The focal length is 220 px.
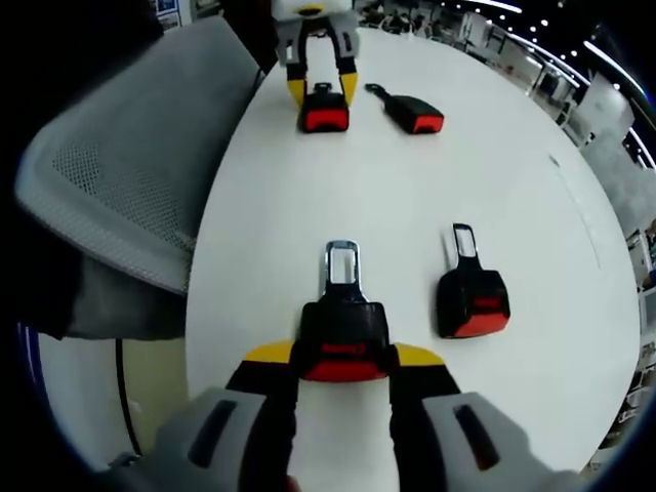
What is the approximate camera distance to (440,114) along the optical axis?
0.661 feet

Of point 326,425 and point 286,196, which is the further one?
point 286,196

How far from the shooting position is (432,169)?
0.647ft

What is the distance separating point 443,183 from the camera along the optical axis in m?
0.189

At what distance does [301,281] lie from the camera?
146 mm

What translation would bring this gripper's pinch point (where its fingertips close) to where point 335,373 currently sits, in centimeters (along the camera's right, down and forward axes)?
(-0.3, 0.3, -2.2)

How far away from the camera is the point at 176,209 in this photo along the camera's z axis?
161mm

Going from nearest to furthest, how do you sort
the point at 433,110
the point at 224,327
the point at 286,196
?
1. the point at 224,327
2. the point at 286,196
3. the point at 433,110

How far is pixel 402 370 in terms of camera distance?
79 mm

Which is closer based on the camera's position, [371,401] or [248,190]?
[371,401]

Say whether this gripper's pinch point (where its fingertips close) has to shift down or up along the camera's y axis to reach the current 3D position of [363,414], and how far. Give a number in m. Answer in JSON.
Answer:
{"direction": "down", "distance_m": 0.042}

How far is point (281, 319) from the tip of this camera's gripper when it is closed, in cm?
4.3

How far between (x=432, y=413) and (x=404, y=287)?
10.2cm

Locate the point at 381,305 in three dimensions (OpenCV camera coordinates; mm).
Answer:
(29, 33, 126)

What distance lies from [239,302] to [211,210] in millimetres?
91

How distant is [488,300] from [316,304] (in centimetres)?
11.0

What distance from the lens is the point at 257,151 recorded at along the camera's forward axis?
0.204m

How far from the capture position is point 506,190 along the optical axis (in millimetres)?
195

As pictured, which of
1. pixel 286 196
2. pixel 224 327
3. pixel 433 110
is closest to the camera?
pixel 224 327

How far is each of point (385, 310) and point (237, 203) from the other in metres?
0.149

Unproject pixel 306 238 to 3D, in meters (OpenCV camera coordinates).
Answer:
(-0.020, -0.010, 0.160)

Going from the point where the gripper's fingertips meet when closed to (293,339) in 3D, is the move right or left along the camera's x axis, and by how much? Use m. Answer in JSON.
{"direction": "left", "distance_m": 0.030}

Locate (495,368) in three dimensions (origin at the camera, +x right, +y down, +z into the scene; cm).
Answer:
(12.7, 9.2, 11.6)

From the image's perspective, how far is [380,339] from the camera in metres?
0.110

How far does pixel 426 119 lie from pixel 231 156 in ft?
0.740

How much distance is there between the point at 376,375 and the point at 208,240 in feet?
0.519
